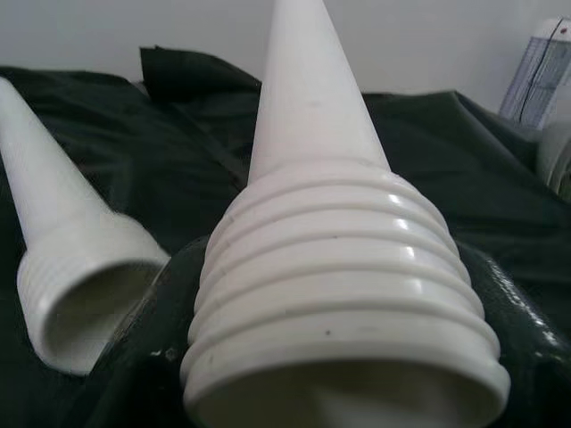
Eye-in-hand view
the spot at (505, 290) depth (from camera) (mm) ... 63
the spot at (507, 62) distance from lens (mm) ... 829
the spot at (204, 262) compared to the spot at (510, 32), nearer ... spot at (204, 262)
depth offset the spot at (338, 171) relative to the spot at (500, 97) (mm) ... -800
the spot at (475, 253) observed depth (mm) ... 70
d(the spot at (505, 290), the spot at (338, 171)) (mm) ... 36
